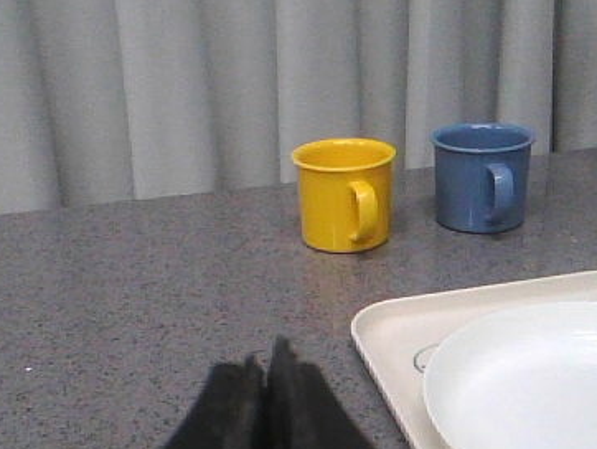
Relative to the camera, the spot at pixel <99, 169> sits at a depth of 754 mm.
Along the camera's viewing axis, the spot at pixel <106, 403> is 431 mm out.
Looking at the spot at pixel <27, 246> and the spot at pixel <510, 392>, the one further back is the spot at pixel <27, 246>.
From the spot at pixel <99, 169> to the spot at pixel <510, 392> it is 466 mm.
